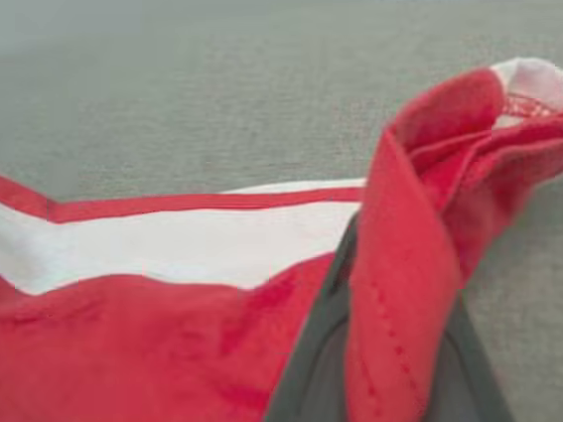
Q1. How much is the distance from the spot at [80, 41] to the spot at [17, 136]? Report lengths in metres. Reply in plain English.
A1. Around 0.115 metres.

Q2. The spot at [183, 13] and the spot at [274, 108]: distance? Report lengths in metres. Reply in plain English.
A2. My estimate is 0.517 metres.

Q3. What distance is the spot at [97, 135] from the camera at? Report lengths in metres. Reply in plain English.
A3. 0.272 metres or so.

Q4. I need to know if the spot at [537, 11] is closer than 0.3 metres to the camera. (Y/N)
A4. Y

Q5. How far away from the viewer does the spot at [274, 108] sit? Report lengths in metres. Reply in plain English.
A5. Depth: 0.234 metres.

